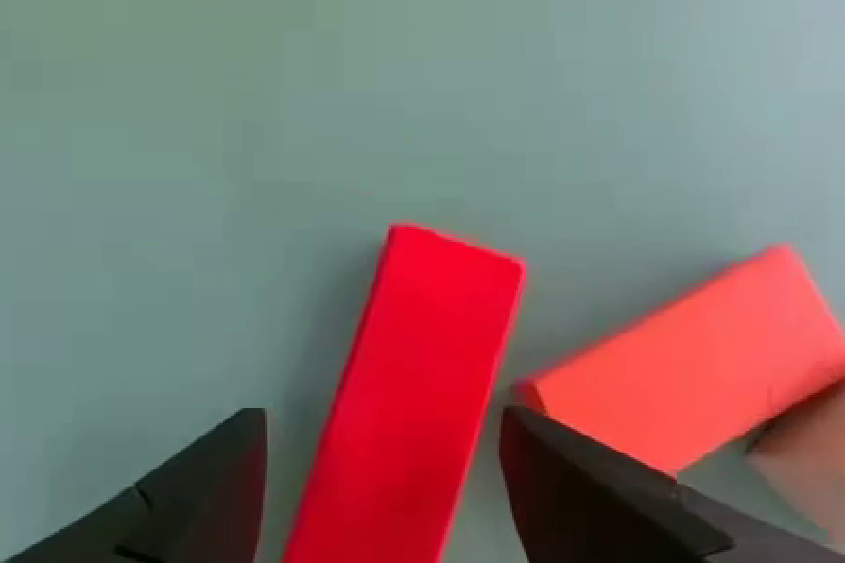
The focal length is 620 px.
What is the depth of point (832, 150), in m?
0.14
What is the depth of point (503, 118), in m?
0.14
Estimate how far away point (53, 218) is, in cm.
14.1
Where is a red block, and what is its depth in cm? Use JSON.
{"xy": [405, 422], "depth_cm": 11.4}
